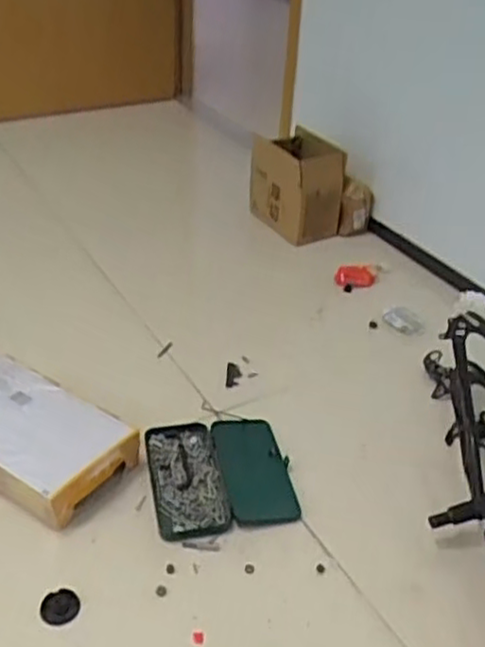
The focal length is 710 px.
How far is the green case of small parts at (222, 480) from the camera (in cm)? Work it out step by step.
Endpoints: (151, 487), (288, 464)
Actual size ≈ 24.7 cm
Size in pixels = √((288 - 151)² + (487 - 464)²) = 139 px
Distance from the camera = focal length · actual size / size in pixels = 710 · 24.7 / 139 = 126.2 cm
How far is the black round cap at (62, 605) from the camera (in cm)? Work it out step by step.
Endpoints: (39, 607), (80, 607)
Actual size ≈ 6.0 cm
Size in pixels = 80 - 39 = 41 px
Distance from the camera = focal length · actual size / size in pixels = 710 · 6.0 / 41 = 103.9 cm
